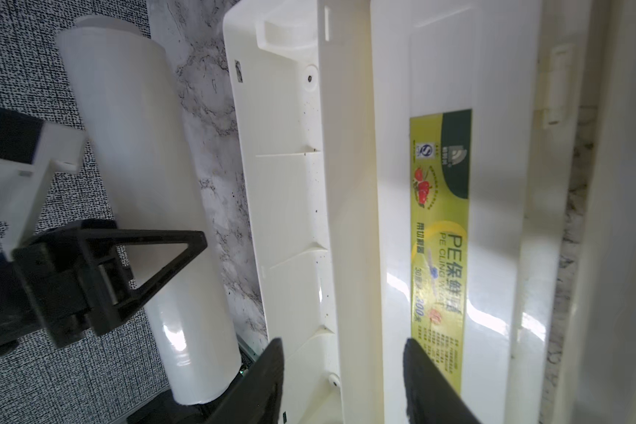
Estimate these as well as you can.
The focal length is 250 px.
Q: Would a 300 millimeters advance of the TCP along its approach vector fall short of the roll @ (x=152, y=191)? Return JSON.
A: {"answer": false}
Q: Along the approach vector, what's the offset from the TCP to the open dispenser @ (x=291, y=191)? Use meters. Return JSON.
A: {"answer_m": 0.142}
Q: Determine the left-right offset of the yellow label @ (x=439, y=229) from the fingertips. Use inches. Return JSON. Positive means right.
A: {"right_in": 1.9}
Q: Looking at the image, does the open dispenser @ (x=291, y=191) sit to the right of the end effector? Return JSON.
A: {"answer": false}
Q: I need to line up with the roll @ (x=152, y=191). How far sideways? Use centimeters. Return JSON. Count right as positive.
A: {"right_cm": -16.2}
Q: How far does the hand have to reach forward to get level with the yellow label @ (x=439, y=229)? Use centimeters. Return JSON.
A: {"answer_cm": 5.4}
